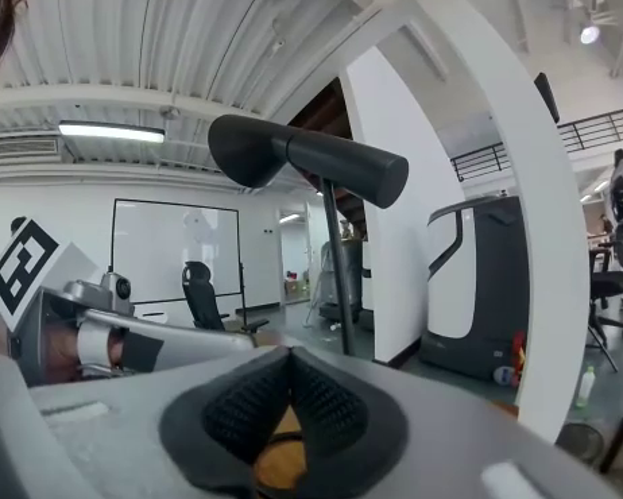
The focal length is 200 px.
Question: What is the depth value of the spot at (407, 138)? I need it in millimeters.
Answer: 1872 millimeters

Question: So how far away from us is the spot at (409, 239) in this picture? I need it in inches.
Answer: 59 inches

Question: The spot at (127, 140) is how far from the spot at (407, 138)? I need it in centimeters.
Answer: 357 centimeters

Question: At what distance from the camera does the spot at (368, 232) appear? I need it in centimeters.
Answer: 130 centimeters

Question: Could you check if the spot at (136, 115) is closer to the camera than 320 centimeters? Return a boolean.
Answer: True

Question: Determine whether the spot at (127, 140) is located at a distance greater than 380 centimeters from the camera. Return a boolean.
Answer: False

